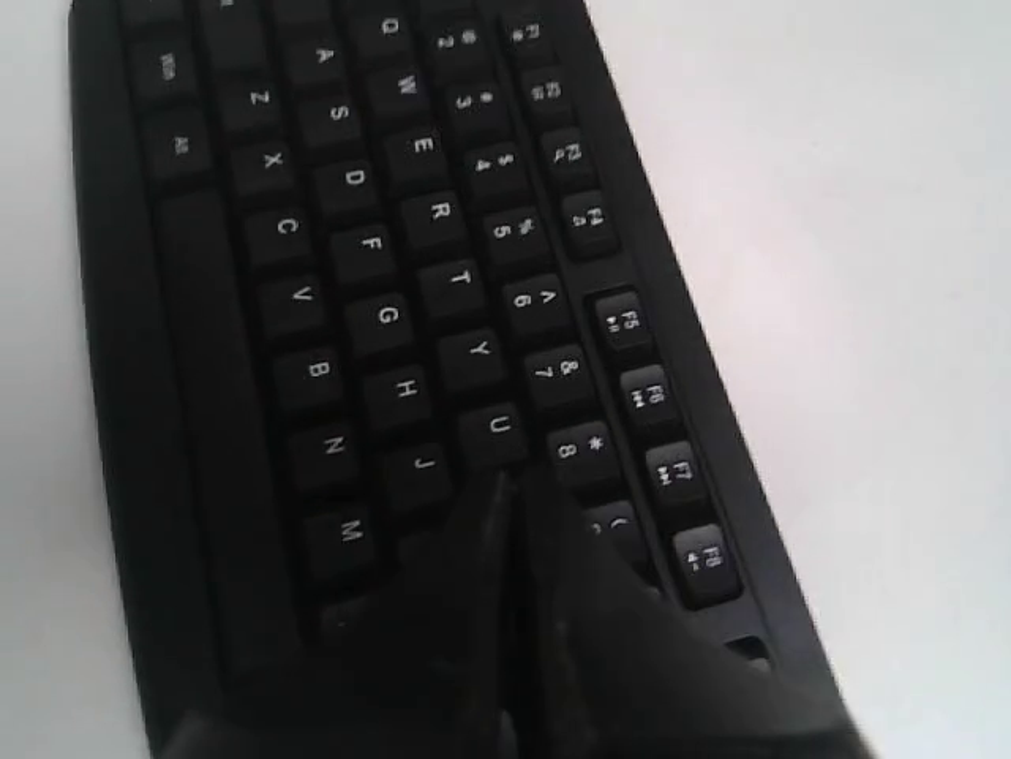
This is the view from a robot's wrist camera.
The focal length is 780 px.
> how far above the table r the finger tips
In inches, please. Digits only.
2.8
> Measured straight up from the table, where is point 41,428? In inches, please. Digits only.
0.0
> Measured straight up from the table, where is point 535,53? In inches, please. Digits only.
0.6
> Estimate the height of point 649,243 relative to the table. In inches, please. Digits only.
0.6
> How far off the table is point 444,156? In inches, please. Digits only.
0.6
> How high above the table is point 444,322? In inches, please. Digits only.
0.7
